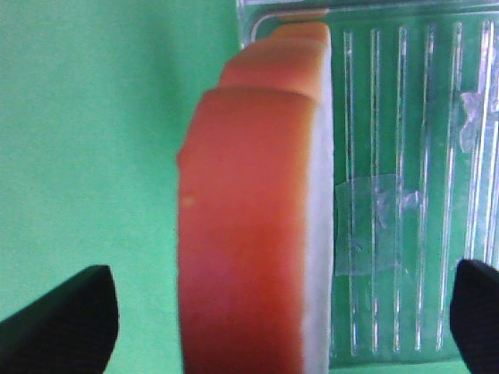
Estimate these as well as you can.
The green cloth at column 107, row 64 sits 18.3 cm from the camera.
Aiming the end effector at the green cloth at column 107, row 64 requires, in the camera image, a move up.
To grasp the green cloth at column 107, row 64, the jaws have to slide left.
